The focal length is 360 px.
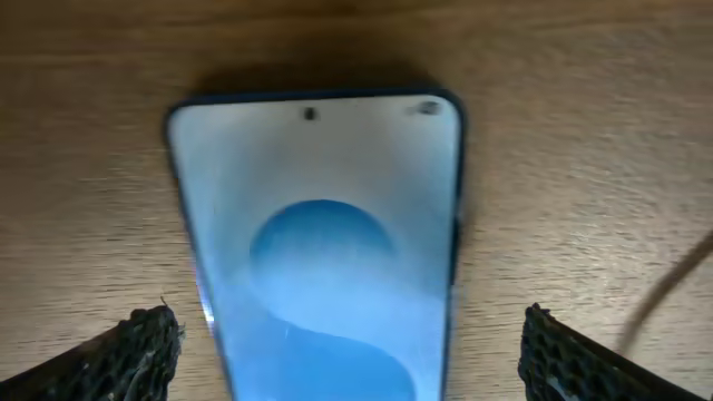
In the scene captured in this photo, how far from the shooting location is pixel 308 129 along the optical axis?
0.308 ft

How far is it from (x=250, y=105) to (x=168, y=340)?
63 mm

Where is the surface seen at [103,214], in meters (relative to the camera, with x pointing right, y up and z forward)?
(-0.080, -0.004, 0.112)

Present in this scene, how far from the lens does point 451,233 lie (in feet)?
0.344

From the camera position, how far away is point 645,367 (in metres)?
0.134

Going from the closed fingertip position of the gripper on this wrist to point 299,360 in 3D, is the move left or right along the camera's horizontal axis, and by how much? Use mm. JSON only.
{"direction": "left", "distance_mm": 19}

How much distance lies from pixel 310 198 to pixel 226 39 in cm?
4.7

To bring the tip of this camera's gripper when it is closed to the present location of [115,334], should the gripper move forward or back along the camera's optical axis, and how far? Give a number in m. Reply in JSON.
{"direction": "back", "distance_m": 0.022}

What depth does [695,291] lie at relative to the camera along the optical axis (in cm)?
12.1

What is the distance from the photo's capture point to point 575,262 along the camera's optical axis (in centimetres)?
11.7

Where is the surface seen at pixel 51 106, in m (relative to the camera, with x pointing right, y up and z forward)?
(-0.085, 0.027, 0.100)

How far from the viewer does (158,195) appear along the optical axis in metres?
0.110

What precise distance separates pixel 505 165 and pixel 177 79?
95 millimetres

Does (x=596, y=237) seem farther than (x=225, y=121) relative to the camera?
Yes

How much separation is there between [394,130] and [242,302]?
0.231 ft

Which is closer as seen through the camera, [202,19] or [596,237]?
[202,19]

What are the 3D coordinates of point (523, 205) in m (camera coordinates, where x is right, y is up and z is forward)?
(0.050, -0.001, 0.110)

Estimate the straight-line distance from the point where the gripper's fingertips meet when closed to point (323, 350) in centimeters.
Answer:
3.0

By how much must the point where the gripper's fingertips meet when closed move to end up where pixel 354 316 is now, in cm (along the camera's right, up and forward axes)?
(0.0, -0.3, 1.8)

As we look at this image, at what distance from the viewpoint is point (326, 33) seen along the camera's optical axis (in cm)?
9.2

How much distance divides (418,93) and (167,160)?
2.93 inches

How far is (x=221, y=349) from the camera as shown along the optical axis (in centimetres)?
12.3

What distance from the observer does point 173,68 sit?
0.096 meters

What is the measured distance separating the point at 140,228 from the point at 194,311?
0.034 meters
